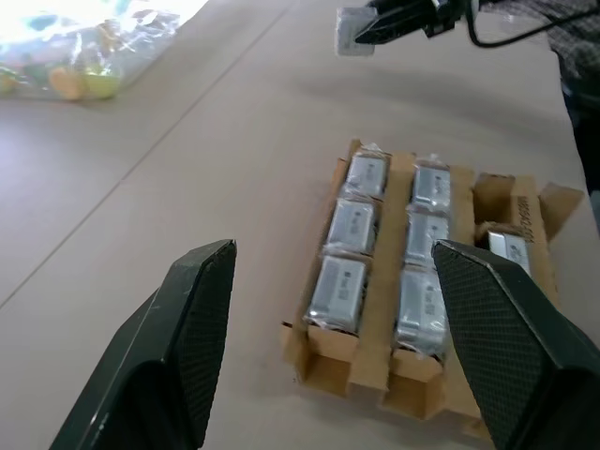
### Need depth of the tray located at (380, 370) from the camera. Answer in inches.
7.1

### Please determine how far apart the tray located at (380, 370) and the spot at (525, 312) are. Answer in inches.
5.1

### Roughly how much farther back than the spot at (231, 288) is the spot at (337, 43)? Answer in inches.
10.5

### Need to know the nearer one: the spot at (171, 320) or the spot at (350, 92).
spot at (171, 320)

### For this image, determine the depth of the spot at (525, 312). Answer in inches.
2.5

